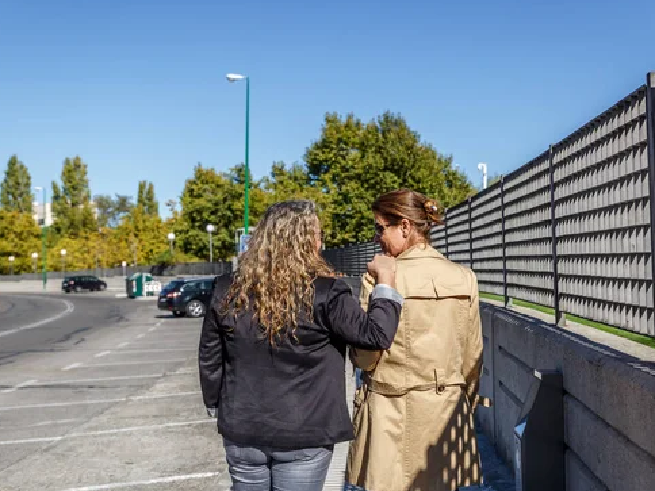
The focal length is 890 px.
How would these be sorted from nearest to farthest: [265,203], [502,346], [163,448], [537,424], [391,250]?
[391,250]
[537,424]
[502,346]
[163,448]
[265,203]

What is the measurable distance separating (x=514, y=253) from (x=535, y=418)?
273 cm

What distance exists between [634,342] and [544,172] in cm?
161

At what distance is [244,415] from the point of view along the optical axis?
2999mm

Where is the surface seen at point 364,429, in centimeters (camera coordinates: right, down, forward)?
(14, 69, 333)

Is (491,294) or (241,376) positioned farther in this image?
(491,294)

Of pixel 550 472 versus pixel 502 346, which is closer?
pixel 550 472

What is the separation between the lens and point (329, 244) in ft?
175

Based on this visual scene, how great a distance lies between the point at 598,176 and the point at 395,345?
1603mm

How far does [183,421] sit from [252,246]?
6438 mm

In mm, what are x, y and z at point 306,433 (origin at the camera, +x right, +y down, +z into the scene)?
(-70, 626, 2970)

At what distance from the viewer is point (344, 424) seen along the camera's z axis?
120 inches

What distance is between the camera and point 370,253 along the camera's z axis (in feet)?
56.1

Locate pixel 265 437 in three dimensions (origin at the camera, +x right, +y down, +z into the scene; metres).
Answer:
(-0.21, 0.64, 2.97)

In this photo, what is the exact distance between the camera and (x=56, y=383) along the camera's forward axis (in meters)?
12.7

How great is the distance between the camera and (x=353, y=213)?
166 feet

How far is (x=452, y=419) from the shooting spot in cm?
334

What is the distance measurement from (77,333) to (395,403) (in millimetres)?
22469

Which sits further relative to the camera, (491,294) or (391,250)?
(491,294)

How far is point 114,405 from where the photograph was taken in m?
10.4

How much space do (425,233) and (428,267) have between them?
0.20 metres

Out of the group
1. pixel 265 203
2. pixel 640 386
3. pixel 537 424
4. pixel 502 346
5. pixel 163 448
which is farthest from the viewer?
pixel 265 203

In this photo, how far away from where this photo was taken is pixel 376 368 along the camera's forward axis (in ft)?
10.8
